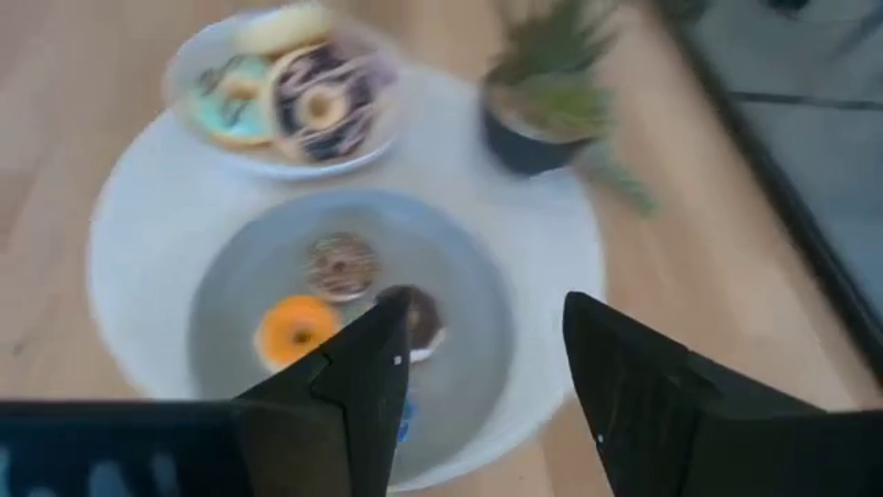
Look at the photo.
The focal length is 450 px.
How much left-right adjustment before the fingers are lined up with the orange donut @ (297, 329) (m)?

It comes to 0.094m to the left.

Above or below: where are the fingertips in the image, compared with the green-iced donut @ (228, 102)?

In the image, the fingertips are below the green-iced donut @ (228, 102).

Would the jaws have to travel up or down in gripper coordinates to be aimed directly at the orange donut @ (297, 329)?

For pointing at the orange donut @ (297, 329), the required vertical shift in the tool frame is down.

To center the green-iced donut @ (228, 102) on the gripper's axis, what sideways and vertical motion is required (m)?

It's 0.169m to the left and 0.041m up in the gripper's frame.

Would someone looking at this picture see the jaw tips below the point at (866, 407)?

No.

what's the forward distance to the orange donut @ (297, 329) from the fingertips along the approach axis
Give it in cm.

I'd say 12.8cm.

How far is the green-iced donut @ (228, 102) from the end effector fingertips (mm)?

I'd put it at 304mm.

